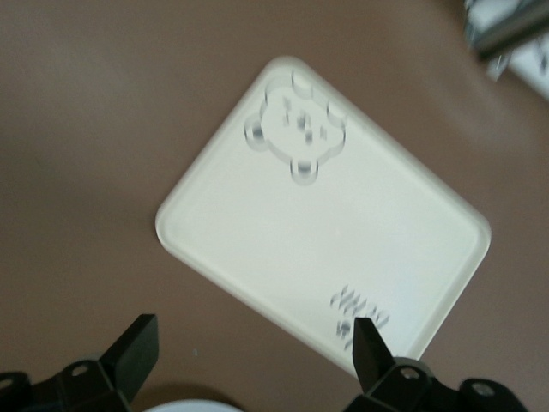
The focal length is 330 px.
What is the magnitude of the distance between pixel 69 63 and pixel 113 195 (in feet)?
0.490

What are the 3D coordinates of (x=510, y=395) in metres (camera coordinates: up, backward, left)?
(-0.053, -0.094, -0.067)

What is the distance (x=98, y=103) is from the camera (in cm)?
36.3

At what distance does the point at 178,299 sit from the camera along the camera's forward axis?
384mm

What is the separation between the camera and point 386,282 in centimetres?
43.2

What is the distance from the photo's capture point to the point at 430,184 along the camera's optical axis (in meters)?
0.443

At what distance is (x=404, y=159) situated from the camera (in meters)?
0.435

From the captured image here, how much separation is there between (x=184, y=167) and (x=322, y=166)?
165mm

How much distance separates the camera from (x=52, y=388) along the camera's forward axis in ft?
0.333

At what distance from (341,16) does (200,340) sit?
1.420 feet

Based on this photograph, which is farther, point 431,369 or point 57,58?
point 431,369

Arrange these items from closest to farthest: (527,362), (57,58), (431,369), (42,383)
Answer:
(42,383) < (57,58) < (431,369) < (527,362)

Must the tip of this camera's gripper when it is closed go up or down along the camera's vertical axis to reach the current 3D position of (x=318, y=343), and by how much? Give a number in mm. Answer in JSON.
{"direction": "down", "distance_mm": 106}

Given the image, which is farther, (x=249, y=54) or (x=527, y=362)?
(x=527, y=362)

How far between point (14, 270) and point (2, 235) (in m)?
0.039

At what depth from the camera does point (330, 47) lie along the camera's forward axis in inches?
16.27

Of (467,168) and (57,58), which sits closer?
(57,58)

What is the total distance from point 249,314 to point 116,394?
1.053 feet

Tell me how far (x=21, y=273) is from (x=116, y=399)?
352 millimetres

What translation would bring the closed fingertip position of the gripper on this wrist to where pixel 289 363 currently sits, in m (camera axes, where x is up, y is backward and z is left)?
(-0.128, -0.247, -0.026)

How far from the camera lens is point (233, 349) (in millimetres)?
397

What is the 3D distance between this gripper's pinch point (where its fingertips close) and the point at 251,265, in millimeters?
233

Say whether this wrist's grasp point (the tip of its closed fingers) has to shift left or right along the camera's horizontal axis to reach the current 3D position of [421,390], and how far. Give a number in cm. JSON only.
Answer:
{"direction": "right", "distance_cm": 5.3}

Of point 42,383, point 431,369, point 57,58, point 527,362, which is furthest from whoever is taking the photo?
point 527,362

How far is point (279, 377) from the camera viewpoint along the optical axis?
409 millimetres

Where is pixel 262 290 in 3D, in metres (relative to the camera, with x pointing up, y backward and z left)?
(-0.097, -0.399, 0.018)

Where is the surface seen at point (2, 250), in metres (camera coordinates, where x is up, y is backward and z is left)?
(-0.043, -0.348, 0.290)
